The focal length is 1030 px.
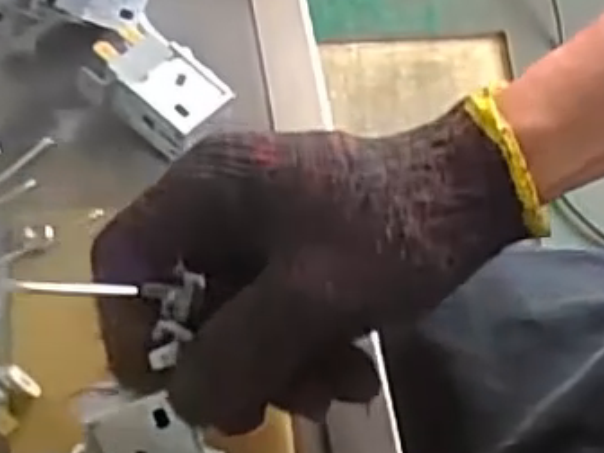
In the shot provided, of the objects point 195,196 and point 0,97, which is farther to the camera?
point 0,97

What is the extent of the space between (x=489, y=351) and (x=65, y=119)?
0.221 metres

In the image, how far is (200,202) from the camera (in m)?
0.315

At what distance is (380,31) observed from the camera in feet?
4.876

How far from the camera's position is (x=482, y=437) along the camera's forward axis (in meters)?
0.455

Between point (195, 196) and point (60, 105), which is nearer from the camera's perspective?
point (195, 196)

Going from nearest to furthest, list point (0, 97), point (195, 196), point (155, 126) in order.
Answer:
point (195, 196), point (155, 126), point (0, 97)

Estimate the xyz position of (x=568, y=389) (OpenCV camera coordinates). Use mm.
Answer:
(119, 73, 446)

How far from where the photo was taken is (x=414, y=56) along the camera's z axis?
1.438 m

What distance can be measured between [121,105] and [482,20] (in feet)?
3.806

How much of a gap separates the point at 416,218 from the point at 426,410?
17.0 cm

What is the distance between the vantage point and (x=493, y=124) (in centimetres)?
32.0

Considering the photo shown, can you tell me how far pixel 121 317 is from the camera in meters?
0.316

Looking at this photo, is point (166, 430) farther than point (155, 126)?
No

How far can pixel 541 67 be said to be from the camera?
0.335 m

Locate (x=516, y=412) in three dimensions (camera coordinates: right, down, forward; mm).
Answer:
(98, 85, 459)

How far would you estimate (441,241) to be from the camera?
1.021ft

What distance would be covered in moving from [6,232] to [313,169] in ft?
0.580

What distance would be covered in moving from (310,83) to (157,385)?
0.696 ft

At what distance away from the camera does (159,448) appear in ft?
1.074

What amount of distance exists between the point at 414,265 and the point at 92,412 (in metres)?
0.108

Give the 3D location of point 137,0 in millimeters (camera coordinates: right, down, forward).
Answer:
(-69, -96, 453)

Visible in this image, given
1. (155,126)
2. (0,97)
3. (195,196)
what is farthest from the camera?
(0,97)
